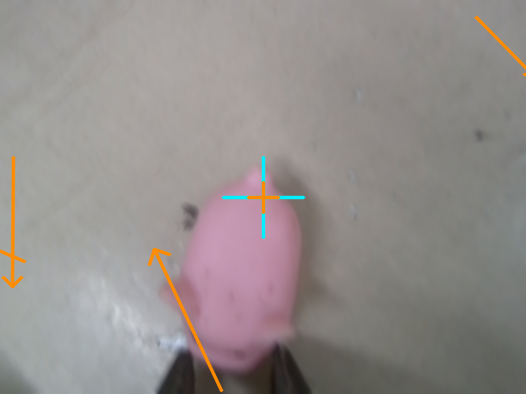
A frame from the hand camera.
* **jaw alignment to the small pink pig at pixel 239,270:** right 0.3 centimeters; up 3.1 centimeters
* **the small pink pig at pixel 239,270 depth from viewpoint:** 8.5 centimeters
